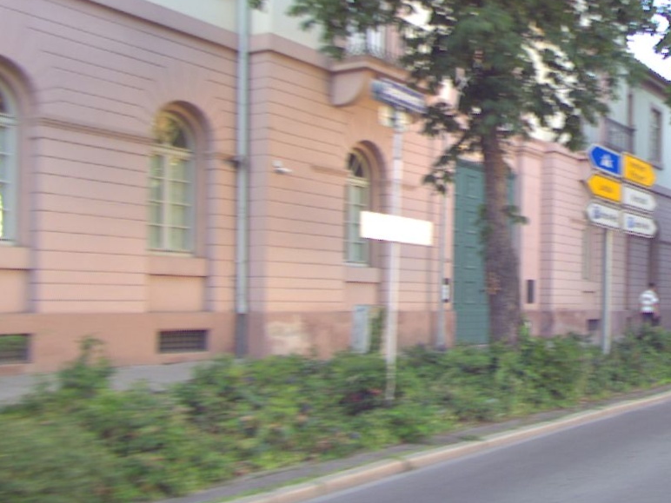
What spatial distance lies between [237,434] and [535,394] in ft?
16.1

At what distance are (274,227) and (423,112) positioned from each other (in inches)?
201

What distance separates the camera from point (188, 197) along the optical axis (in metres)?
15.6

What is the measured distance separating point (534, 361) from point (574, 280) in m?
13.9

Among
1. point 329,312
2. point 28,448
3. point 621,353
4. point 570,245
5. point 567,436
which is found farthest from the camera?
point 570,245

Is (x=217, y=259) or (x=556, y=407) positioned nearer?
(x=556, y=407)

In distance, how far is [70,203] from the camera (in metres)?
13.4

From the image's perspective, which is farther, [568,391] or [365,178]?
[365,178]

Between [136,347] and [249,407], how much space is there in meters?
5.87

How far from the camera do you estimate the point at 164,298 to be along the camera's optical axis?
14912 mm

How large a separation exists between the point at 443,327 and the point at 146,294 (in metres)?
7.12

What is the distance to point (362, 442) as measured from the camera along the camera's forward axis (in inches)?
326

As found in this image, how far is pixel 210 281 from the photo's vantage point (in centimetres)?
1545

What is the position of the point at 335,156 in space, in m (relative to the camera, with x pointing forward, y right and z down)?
(16.90, 0.06, -1.74)

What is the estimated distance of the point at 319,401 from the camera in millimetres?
10501

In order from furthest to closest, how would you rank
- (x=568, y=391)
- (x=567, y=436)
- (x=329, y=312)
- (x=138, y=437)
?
1. (x=329, y=312)
2. (x=568, y=391)
3. (x=567, y=436)
4. (x=138, y=437)

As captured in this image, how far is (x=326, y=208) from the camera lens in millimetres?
16624

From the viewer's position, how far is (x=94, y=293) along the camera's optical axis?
13712 millimetres

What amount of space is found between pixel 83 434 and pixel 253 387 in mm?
2722

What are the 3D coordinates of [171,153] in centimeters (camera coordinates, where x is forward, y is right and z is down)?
(1531, -262, -155)

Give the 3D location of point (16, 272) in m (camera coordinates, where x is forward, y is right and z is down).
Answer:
(13.12, -4.31, 0.31)

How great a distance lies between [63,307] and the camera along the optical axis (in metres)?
13.3

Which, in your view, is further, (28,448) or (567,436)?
(567,436)
